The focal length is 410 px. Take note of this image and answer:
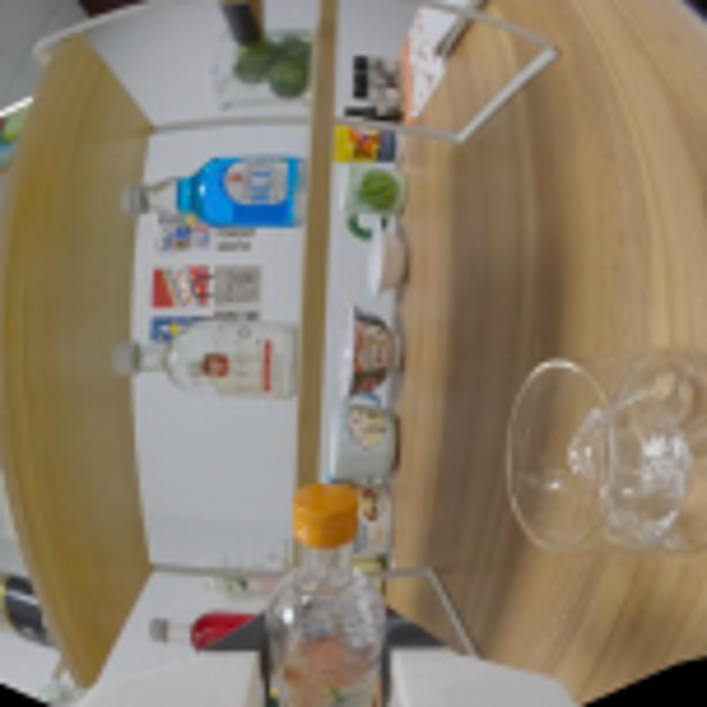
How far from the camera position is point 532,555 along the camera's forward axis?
0.230 meters

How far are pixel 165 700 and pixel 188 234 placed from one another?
2.133m

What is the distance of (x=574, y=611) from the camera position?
0.172m

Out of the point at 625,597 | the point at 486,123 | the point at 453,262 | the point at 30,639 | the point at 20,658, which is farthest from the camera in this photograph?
the point at 20,658

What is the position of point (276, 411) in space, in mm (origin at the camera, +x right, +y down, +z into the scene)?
(-387, 291, 2020)

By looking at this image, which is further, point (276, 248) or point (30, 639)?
point (276, 248)

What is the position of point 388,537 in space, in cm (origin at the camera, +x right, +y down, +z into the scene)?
(6.0, 29.1, 60.3)

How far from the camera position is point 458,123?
38.7cm

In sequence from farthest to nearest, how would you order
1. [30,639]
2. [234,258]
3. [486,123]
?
[234,258], [486,123], [30,639]

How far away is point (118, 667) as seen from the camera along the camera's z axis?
81.6 centimetres

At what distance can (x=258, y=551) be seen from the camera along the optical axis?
1.709 meters

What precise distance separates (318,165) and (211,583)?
1539mm

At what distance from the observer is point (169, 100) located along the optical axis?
6.015 feet

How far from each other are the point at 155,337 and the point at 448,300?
6.069ft

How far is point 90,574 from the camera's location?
227 mm

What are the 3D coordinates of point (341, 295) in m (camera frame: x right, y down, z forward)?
(-0.054, -0.294, 2.027)

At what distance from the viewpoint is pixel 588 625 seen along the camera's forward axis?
0.512ft

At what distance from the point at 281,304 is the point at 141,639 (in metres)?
1.607

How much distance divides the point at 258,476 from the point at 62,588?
1.929 m

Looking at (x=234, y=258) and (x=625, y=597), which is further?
(x=234, y=258)

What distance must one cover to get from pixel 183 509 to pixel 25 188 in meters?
2.186

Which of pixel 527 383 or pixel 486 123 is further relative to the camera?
pixel 486 123

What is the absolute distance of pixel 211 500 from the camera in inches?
78.60
